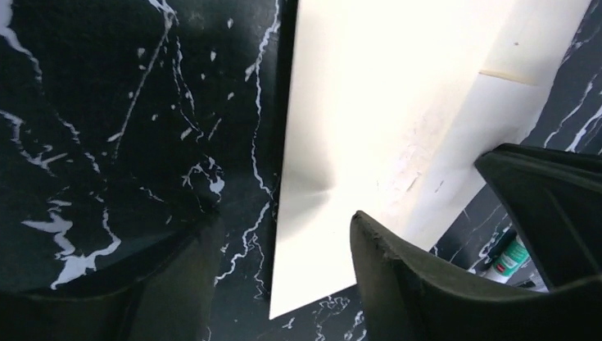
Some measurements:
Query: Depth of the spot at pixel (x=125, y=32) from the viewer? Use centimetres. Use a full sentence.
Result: From the viewpoint of this photo, the spot at pixel (x=125, y=32) is 8.9 cm away.
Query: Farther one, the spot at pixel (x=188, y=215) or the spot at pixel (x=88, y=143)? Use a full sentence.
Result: Of the spot at pixel (x=188, y=215) and the spot at pixel (x=88, y=143), the one with the larger depth is the spot at pixel (x=188, y=215).
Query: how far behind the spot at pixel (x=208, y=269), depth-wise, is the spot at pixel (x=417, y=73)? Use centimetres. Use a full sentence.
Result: The depth of the spot at pixel (x=417, y=73) exceeds that of the spot at pixel (x=208, y=269) by 2.0 cm.
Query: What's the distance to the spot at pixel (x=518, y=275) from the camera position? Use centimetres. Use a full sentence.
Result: The picture puts the spot at pixel (x=518, y=275) at a depth of 47.6 cm.
